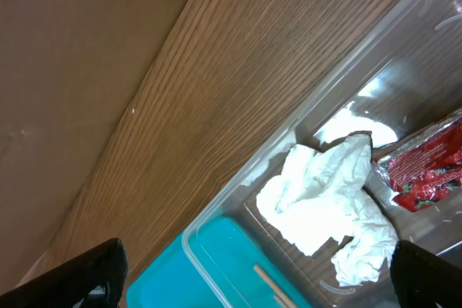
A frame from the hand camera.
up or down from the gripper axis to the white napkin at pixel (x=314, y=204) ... down
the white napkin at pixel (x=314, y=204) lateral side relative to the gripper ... right
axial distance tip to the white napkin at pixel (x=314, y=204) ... 14.5 centimeters
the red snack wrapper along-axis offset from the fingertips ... 12.1 centimeters
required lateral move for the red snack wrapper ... right
